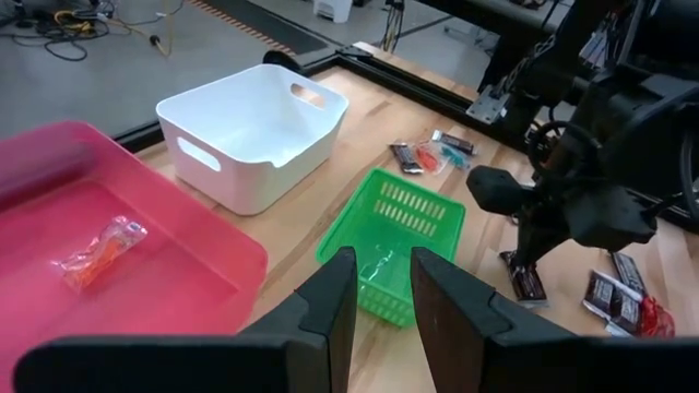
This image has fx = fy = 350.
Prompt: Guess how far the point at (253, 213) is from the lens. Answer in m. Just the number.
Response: 0.382

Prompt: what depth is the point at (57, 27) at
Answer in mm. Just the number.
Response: 2367

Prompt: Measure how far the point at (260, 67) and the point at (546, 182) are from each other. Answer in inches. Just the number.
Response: 14.6

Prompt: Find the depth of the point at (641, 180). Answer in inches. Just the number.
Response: 9.6

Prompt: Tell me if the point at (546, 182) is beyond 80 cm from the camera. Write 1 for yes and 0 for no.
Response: 0

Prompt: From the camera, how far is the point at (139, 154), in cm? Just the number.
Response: 41.6

